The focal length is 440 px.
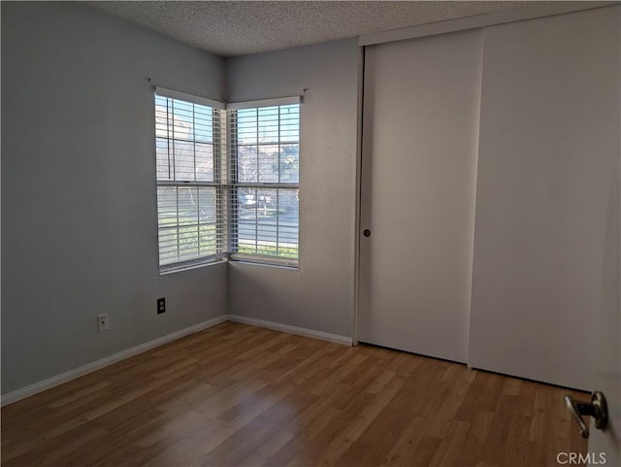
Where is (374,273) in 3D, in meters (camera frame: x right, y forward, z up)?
(0.52, 3.66, -0.33)

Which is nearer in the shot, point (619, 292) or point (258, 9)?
point (619, 292)

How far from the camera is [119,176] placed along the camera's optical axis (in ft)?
10.6

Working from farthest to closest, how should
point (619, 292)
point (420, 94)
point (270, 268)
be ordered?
point (270, 268)
point (420, 94)
point (619, 292)

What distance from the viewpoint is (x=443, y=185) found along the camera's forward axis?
3.30m

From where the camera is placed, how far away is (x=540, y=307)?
2.99m

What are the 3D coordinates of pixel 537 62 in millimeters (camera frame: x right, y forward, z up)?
(1475, 2895, 1111)

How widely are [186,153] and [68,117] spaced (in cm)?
106

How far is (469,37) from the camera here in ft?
10.3

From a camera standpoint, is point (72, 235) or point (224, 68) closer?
point (72, 235)

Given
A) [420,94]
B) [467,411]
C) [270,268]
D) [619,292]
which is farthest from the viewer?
[270,268]

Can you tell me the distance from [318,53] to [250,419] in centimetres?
283

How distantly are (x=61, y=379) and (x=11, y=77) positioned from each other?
6.24 ft

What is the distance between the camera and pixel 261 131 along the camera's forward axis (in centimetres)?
407

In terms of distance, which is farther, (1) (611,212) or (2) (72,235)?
(2) (72,235)

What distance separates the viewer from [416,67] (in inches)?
132

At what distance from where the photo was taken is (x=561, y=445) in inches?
90.7

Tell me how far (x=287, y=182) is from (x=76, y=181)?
1.70 metres

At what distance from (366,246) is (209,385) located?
5.32ft

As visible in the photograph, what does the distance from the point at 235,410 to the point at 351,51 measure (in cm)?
276

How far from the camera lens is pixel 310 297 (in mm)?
3922

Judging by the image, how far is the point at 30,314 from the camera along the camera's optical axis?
2.75 meters

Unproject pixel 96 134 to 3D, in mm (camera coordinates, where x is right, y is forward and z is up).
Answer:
(-1472, 3061, 681)
